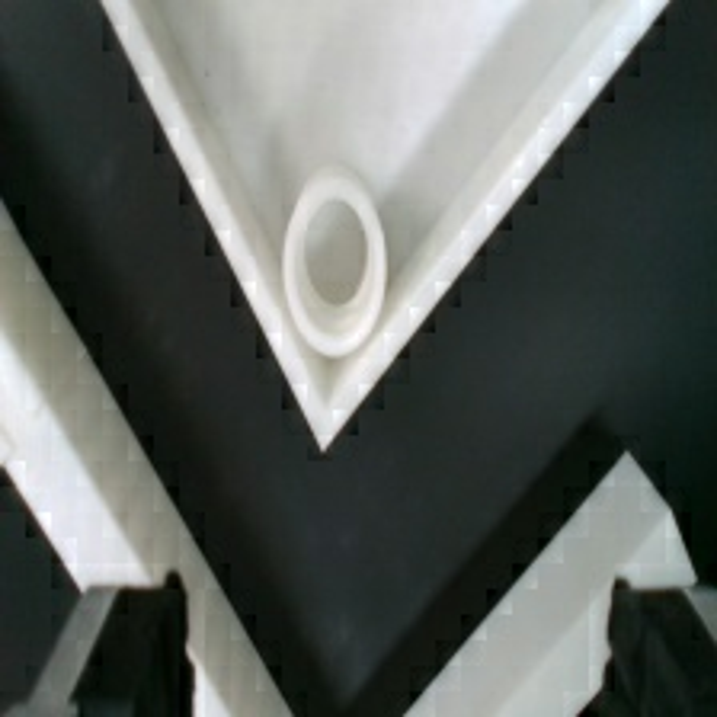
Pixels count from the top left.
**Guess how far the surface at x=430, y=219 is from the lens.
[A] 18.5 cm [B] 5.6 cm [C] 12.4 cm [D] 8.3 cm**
[A] 18.5 cm

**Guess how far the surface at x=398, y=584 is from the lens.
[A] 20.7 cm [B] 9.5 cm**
[A] 20.7 cm

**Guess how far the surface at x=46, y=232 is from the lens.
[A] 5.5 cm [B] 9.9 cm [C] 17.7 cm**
[C] 17.7 cm

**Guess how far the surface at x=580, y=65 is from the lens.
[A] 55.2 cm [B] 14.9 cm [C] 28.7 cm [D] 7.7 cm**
[B] 14.9 cm

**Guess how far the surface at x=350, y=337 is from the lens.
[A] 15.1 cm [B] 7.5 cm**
[A] 15.1 cm

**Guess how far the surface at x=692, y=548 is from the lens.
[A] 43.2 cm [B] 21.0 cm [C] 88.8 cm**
[B] 21.0 cm

